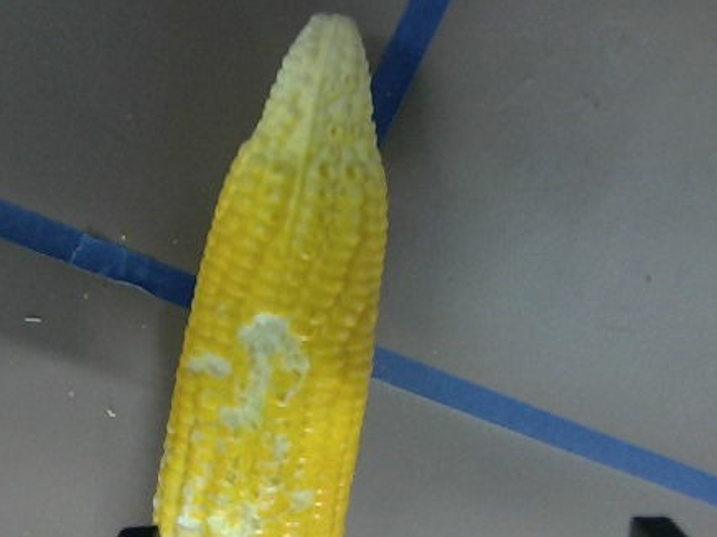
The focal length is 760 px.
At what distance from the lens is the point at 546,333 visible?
238mm

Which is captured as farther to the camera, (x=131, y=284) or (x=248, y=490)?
(x=131, y=284)

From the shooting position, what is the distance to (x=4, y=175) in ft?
0.654

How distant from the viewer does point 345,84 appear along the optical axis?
17.7 centimetres

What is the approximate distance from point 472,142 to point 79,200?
0.110 meters

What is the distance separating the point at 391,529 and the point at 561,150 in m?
0.133

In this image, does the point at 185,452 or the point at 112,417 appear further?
the point at 112,417

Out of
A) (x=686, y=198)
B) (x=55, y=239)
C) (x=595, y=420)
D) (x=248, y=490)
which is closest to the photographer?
(x=248, y=490)

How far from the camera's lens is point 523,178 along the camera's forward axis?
22.1cm

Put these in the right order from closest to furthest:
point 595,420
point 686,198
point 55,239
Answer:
point 55,239 < point 686,198 < point 595,420

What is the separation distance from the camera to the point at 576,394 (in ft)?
0.809

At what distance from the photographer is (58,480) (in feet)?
0.746

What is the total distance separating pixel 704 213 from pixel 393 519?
5.39 inches

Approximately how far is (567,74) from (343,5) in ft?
0.214

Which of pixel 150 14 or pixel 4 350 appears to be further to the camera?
pixel 4 350

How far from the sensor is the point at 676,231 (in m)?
0.233

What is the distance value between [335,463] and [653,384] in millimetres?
118

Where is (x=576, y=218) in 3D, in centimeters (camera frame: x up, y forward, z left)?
(1.5, 22.7, -6.4)

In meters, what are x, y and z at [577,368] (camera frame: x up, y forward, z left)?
(-0.032, 0.244, -0.069)

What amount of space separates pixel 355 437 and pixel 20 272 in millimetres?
102

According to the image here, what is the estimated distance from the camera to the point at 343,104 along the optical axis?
0.177 m

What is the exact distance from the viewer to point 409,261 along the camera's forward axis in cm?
22.4

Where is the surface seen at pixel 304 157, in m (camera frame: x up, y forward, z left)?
(0.025, 0.174, 0.012)
